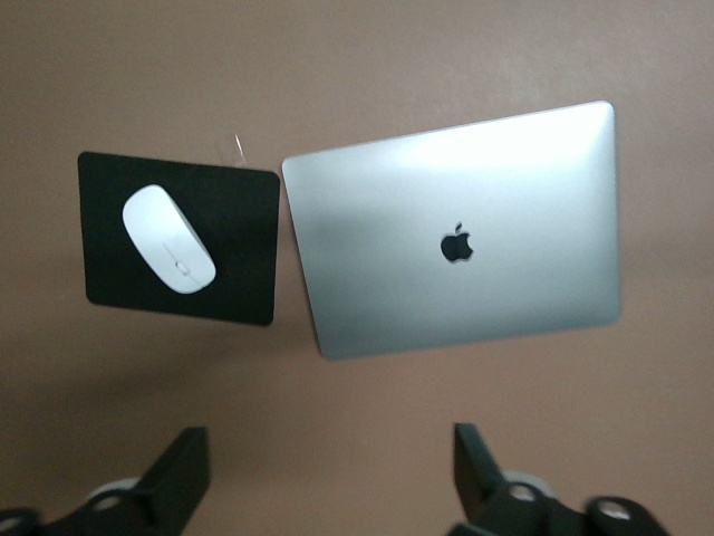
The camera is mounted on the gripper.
| sensor-to-spot at (155,305) distance | 46.3 cm. |
| measured depth of the spot at (681,382) | 44.4 cm. |
| more remote of the spot at (293,485) and the spot at (46,101) | The spot at (293,485). |
| the spot at (628,377) depth (from camera) | 44.7 cm. |
| estimated 3D distance, the spot at (155,305) to the spot at (628,377) | 50.6 cm. |
